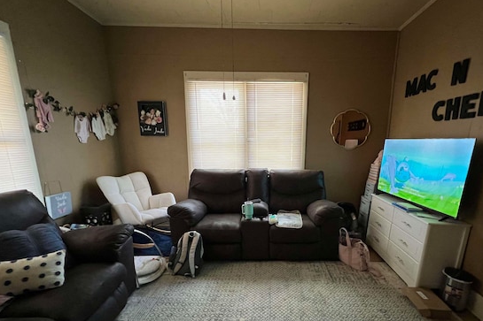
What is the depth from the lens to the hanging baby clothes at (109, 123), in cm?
308.2
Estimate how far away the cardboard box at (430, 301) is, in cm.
180.5
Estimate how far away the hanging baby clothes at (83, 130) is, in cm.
266.2
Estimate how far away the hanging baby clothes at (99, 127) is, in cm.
290.8
